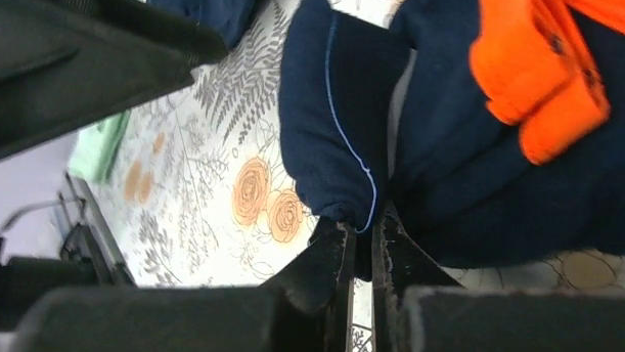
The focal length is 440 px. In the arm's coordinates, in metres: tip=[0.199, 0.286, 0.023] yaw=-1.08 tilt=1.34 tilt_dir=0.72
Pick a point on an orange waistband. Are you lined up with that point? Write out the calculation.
Orange waistband: at (562, 122)
Where the gripper would land if lowered straight down: (365, 209)
Error right in the image: about 0.070 m
Error up in the image: about 0.006 m
Image right, in the arm's axes = (cos(yaw), sin(yaw)) = (cos(-1.08), sin(-1.08)) = (0.471, -0.882)
Image up, in the arm's axes = (-sin(yaw), cos(yaw)) = (0.882, 0.471)
Move = error right * image right + error up * image up = 0.070 * (0.471, -0.882) + 0.006 * (0.882, 0.471) = (0.038, -0.059) m
Target = tip + move = (0.199, 0.286) + (0.038, -0.059) = (0.237, 0.227) m
Distance to move = sqrt(0.038^2 + (-0.059)^2) = 0.070 m
Lined up (within 0.02 m)? 0.070 >= 0.02, so no
